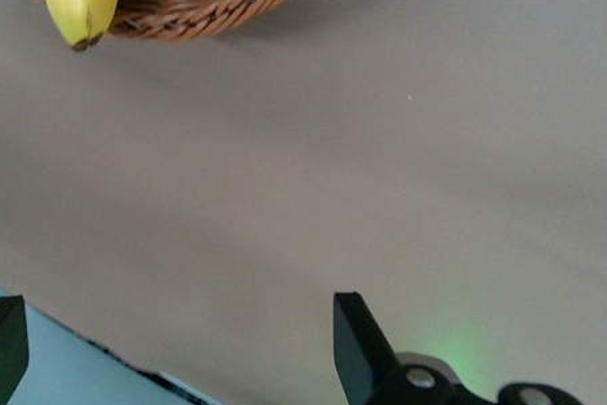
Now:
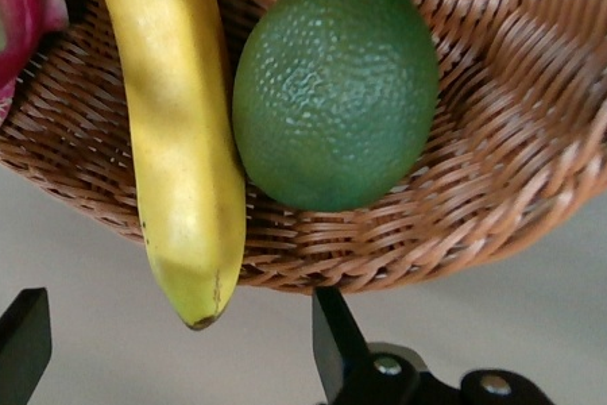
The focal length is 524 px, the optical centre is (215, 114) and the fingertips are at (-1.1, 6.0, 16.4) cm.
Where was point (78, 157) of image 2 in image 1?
out of view
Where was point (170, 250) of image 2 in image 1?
out of view
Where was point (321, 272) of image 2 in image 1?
[173, 21]
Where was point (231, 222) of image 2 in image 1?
out of view
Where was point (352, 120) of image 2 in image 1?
out of view
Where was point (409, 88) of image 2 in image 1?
out of view
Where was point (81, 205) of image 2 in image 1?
out of view
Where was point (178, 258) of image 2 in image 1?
out of view
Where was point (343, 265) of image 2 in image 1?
[187, 13]
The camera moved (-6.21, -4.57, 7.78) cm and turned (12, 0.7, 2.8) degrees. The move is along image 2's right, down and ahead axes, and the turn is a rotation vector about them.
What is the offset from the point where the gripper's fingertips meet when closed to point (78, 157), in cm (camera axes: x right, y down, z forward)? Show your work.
Same point in image 1: out of view, so can't triangulate
Estimated depth ≈ 22.7 cm
Right of the camera = (x - centre x) · depth / focal length = (78 - 215) · 22.7 / 524 = -5.9 cm
Down from the camera = (y - centre y) · depth / focal length = (157 - 114) · 22.7 / 524 = 1.9 cm
From the fingertips = (right, down, depth) - fingertips = (-5.9, 1.9, 22.7) - (-1.1, 6.0, 16.4) = (-4.8, -4.1, 6.3) cm
Between the fingers? no
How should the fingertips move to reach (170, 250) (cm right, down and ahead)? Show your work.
Same point in image 1: out of view, so can't triangulate
Estimated depth ≈ 17.1 cm
Right of the camera = (x - centre x) · depth / focal length = (170 - 215) · 17.1 / 524 = -1.5 cm
Down from the camera = (y - centre y) · depth / focal length = (250 - 114) · 17.1 / 524 = 4.4 cm
From the fingertips = (right, down, depth) - fingertips = (-1.5, 4.4, 17.1) - (-1.1, 6.0, 16.4) = (-0.4, -1.6, 0.7) cm
Between the fingers? maybe
